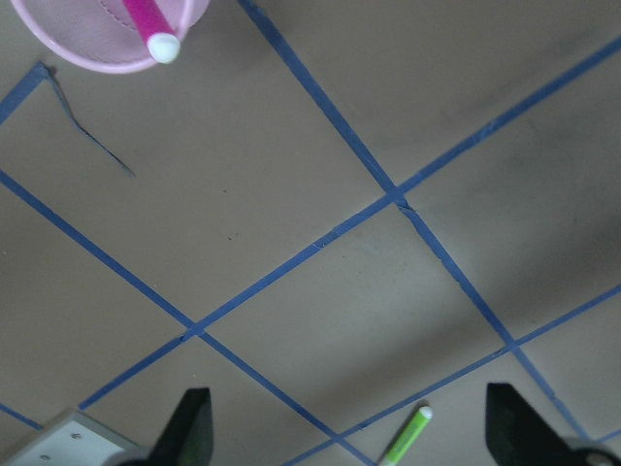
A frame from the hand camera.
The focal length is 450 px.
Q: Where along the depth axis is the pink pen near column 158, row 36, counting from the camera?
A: The distance from the camera to the pink pen near column 158, row 36 comes out to 8.3 inches.
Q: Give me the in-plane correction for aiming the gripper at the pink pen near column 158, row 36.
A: You point straight at the pink pen near column 158, row 36 after moving 3.3 inches left and 5.6 inches up.
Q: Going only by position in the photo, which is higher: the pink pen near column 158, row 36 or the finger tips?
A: In the photo, the pink pen near column 158, row 36 appears higher than the finger tips.
